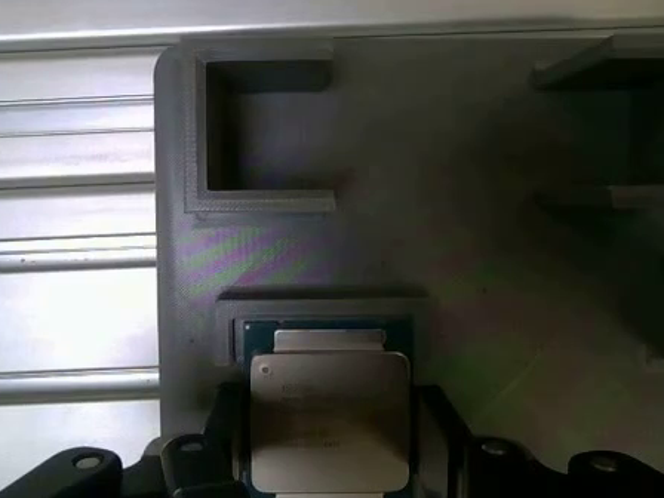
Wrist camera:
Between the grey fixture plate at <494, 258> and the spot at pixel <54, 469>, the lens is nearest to the spot at pixel <54, 469>.
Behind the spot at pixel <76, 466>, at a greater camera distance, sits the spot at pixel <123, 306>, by 69 millimeters.
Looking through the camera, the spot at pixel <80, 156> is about 161 millimeters away.
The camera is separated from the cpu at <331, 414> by 151 millimeters.
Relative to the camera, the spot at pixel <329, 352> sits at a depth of 152 millimeters.
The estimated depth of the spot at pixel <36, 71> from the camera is 158 millimeters.
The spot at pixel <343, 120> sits 161 millimeters from the camera.
